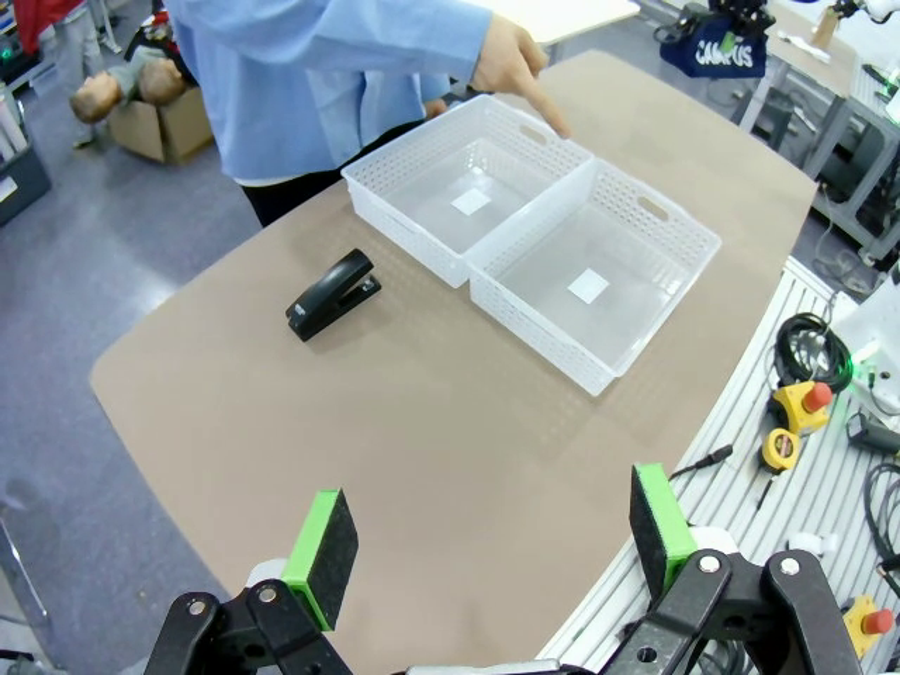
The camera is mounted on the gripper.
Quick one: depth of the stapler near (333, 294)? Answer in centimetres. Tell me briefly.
Seen from the camera, the stapler near (333, 294) lies at a depth of 56.1 centimetres.

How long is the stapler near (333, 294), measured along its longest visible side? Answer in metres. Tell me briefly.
The overall length of the stapler near (333, 294) works out to 0.117 metres.

